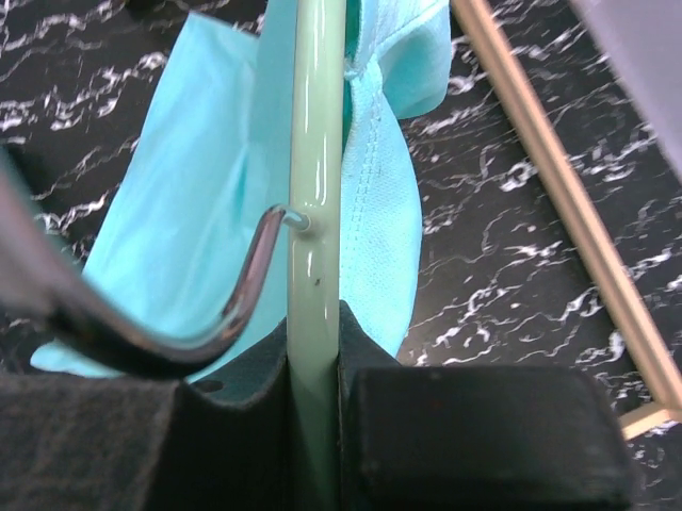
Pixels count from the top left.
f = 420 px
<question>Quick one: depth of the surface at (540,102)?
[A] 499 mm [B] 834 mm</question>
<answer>[A] 499 mm</answer>
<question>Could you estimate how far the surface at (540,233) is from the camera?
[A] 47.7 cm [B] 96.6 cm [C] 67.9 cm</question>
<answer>[A] 47.7 cm</answer>
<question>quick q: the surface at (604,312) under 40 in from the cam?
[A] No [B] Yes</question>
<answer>[B] Yes</answer>
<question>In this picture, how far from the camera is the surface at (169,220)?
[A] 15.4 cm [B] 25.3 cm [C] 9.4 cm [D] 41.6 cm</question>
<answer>[D] 41.6 cm</answer>
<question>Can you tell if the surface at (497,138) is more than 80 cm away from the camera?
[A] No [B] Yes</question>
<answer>[A] No</answer>
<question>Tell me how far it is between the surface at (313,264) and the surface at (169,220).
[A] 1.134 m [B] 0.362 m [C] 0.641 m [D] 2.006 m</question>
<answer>[B] 0.362 m</answer>
